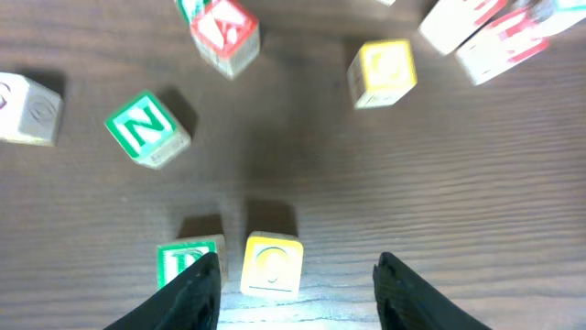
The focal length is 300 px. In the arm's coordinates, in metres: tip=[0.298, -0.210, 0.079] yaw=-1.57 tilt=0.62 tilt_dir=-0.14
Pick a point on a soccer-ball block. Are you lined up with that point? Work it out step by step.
Soccer-ball block: at (31, 104)
Where the gripper would land if lowered vertically: (281, 248)
Offset right in the image ≈ -0.140 m
Offset up in the image ≈ 0.076 m
Image right, in the arm's axes = (cos(yaw), sin(yaw)) = (cos(-1.57), sin(-1.57)) = (0.001, -1.000)
Image up, in the arm's axes = (-sin(yaw), cos(yaw)) = (1.000, 0.001)
Move = offset right * image right + offset up * image up = -0.140 * (0.001, -1.000) + 0.076 * (1.000, 0.001) = (0.076, 0.140) m
Target = tip + move = (0.298, -0.210) + (0.076, 0.140) = (0.374, -0.070) m
Distance to move = sqrt(0.076^2 + 0.140^2) = 0.159 m
Lined up (within 0.02 m)? 0.159 >= 0.02, so no
